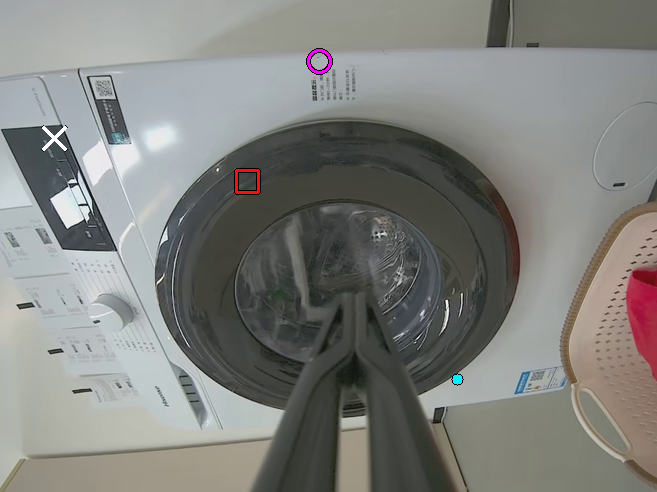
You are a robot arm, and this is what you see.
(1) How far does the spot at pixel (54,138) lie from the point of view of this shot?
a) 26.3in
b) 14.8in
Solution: b
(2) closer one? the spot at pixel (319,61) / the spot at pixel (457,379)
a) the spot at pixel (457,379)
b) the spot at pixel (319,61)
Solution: b
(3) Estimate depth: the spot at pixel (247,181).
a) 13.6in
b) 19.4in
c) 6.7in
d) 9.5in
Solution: a
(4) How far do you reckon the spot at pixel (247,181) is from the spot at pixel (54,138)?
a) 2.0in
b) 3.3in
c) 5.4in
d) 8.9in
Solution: d
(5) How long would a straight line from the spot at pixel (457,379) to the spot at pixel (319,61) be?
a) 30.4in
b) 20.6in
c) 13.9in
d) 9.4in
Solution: b
